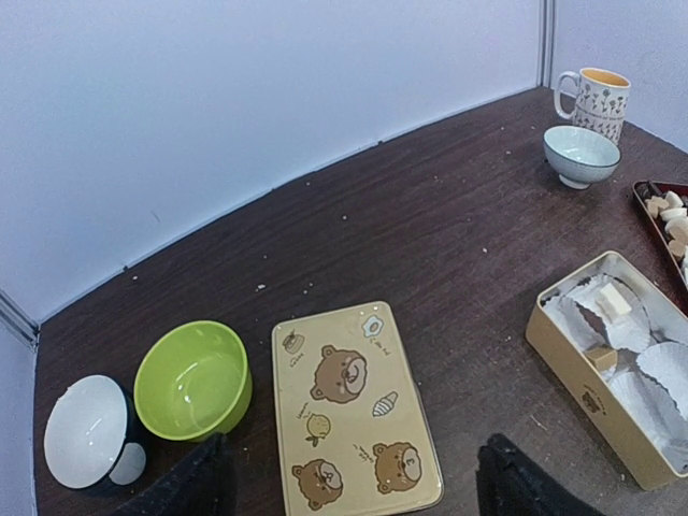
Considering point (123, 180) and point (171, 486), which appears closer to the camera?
point (171, 486)

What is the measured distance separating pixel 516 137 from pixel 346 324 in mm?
443

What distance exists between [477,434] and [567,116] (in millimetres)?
547

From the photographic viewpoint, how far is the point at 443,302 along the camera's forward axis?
34.4 centimetres

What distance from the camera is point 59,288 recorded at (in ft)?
1.457

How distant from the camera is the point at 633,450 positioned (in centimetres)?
18.7

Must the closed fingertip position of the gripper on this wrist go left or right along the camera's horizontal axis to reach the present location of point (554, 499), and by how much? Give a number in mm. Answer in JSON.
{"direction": "right", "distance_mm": 41}

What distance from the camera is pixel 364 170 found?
0.531m

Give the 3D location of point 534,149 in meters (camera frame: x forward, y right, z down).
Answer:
(0.508, 0.290, -0.190)

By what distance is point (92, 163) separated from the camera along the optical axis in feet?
1.270

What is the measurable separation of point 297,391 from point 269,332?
83 millimetres

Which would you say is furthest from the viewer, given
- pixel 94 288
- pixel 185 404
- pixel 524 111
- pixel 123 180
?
pixel 524 111

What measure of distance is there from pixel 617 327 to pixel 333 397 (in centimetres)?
27.0

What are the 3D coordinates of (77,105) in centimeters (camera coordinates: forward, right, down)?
(33.5, -34.9, -20.7)

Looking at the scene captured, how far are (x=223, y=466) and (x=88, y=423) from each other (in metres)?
0.305

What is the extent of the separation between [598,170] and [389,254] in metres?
0.284

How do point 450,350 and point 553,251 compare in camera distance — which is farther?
point 553,251

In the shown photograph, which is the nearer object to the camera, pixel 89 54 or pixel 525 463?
pixel 525 463

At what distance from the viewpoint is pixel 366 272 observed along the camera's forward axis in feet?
1.274

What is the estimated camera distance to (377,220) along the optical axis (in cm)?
44.5

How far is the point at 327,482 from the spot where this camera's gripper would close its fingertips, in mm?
177

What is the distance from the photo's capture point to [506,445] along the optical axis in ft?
0.267

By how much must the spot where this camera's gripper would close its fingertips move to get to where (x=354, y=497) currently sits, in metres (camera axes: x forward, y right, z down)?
(0.132, -0.001, 0.110)

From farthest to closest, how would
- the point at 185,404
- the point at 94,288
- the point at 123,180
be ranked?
the point at 94,288, the point at 123,180, the point at 185,404

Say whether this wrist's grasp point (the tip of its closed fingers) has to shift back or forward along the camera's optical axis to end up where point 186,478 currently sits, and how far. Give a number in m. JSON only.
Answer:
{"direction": "back", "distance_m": 0.027}

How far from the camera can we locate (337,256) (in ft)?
1.357

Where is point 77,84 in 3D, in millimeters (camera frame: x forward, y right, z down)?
(320, -343, -230)
